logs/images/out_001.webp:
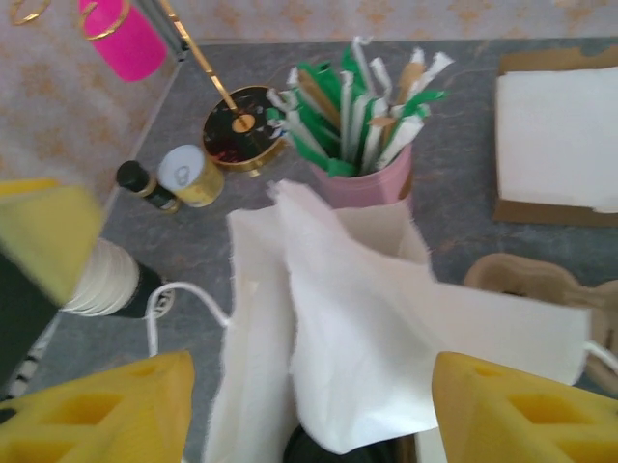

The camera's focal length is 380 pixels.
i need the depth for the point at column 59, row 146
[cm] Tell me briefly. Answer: Approximately 62.3 cm.
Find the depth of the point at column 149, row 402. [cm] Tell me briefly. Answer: 6.9 cm.
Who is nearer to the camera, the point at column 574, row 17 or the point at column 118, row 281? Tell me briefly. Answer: The nearer one is the point at column 118, row 281.
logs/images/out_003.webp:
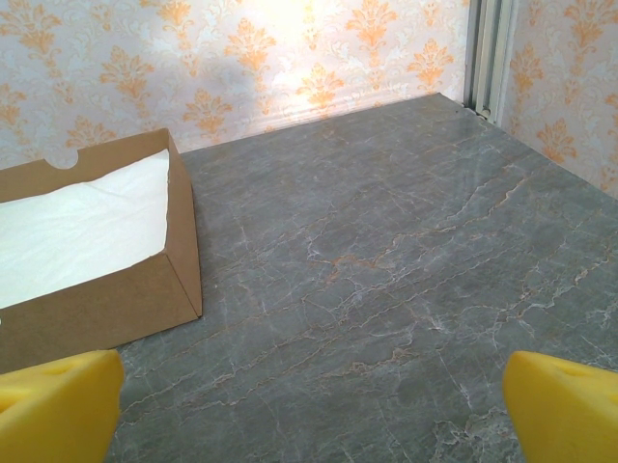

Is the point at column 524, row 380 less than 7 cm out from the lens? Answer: No
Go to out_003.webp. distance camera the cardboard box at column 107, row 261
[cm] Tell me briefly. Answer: It's roughly 25.7 cm from the lens.
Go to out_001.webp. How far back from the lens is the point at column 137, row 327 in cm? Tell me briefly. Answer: That's 54.0 cm.
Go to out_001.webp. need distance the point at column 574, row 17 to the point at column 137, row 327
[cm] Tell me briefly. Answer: Estimated: 75.9 cm.
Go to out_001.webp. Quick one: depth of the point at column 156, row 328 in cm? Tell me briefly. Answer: Approximately 52.9 cm.
